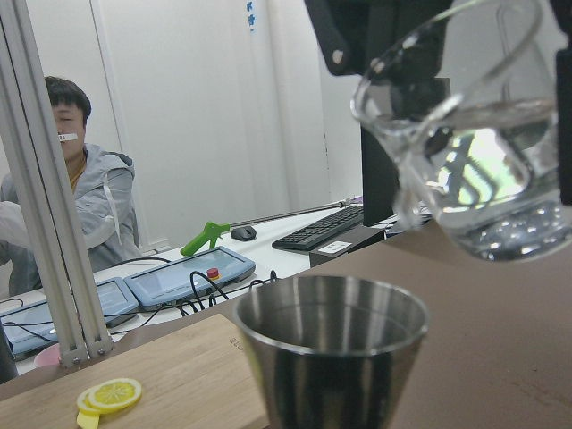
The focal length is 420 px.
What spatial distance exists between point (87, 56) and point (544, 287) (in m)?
2.457

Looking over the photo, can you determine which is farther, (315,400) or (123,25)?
(123,25)

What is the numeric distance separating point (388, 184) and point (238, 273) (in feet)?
1.422

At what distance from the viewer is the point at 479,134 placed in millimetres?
115

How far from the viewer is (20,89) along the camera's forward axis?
1.639 ft

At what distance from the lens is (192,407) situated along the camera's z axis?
0.455 meters

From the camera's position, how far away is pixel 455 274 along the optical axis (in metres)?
0.734

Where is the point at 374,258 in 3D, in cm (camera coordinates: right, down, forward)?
(18.0, 8.5, 84.9)

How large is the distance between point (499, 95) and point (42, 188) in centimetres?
56.0

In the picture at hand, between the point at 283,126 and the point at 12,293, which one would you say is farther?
the point at 283,126

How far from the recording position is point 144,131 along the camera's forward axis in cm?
253.8

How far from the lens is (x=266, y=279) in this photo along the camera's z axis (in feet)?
3.474

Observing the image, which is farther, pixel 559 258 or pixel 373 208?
pixel 373 208

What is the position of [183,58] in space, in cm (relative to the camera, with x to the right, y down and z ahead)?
(-64.4, -99.2, 260.3)

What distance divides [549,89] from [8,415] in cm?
59.3

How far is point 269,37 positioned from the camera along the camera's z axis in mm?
2530

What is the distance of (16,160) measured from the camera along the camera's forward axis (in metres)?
0.512

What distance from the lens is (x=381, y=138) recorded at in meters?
0.138

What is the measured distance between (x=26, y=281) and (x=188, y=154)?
1502 millimetres

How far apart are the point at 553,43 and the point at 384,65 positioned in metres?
0.045

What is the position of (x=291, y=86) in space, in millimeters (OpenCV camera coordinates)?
(32, -789, 2509)

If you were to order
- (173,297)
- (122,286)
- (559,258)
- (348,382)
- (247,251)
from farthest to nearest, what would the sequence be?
(247,251), (122,286), (173,297), (559,258), (348,382)

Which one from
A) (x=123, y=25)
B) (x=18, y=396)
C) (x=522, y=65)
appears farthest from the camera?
(x=123, y=25)
